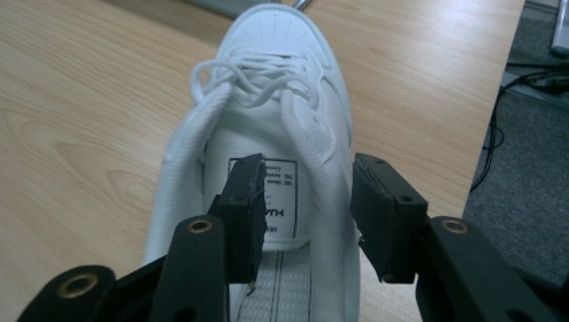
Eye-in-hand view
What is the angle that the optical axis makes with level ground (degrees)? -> 60
